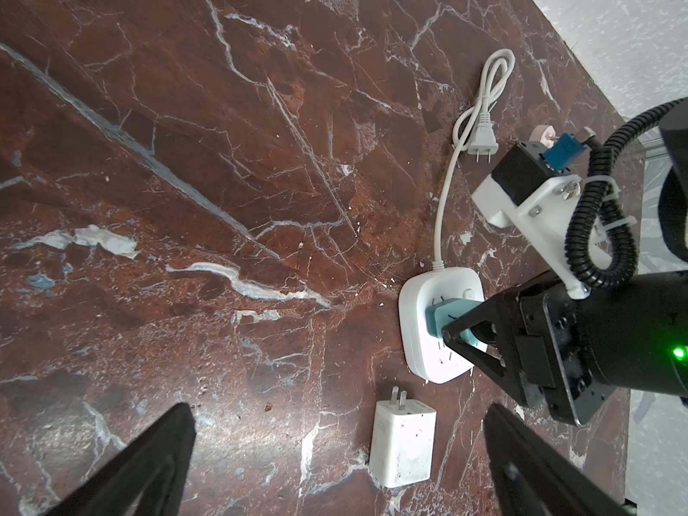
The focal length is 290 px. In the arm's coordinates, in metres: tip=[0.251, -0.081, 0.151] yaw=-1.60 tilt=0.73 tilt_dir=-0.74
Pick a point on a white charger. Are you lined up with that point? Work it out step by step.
White charger: pixel (403, 442)
Going straight down, the gripper lands at: (243, 341)
Gap right in the picture: about 0.130 m
Gap up in the picture: about -0.090 m
Picture right, in the arm's axes = (cos(yaw), sin(yaw)) = (cos(-1.60), sin(-1.60)) = (-0.029, -1.000)
Picture up, in the arm's axes = (-sin(yaw), cos(yaw)) = (1.000, -0.029)
Move = gap right * picture right + gap up * picture up = 0.130 * (-0.029, -1.000) + (-0.090) * (1.000, -0.029) = (-0.094, -0.127) m
Target = tip + move = (0.251, -0.081) + (-0.094, -0.127) = (0.157, -0.208) m
Length of the move = sqrt((-0.094)^2 + (-0.127)^2) = 0.158 m
Lined up (within 0.02 m)? 0.158 >= 0.02, so no
